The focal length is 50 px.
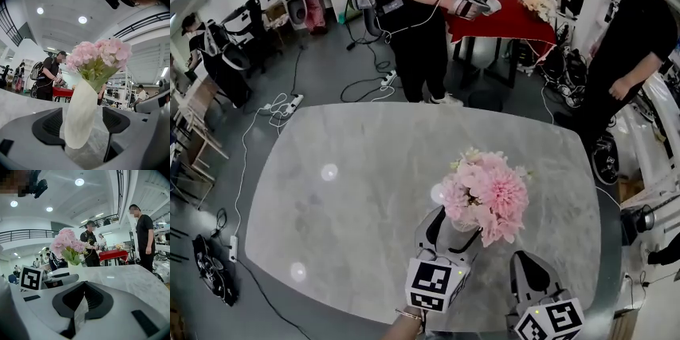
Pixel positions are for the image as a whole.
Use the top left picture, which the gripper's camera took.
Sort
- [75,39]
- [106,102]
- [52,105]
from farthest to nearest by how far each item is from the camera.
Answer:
[75,39]
[106,102]
[52,105]

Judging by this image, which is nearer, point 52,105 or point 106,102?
point 52,105

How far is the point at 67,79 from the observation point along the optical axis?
5.609m

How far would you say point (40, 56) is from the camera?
222.0 cm

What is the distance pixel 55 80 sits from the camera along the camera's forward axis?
28.57 inches

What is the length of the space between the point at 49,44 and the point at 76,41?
12.379 feet

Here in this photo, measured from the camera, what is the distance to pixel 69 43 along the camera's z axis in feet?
16.302

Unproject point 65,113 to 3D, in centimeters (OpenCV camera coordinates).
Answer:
(-13.3, 19.2, 30.2)

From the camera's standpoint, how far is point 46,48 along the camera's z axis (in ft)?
16.549

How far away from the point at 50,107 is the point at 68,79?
564.6 centimetres

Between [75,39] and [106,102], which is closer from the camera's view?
[106,102]

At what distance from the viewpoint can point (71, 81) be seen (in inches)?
231.94

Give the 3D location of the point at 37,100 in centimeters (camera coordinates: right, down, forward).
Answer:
(-40.3, 13.6, 32.3)

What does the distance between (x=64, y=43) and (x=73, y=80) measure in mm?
4853

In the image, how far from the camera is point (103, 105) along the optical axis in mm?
1871

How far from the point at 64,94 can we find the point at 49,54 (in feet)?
16.360

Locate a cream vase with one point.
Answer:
(80, 113)

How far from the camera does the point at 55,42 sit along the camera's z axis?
14.888ft
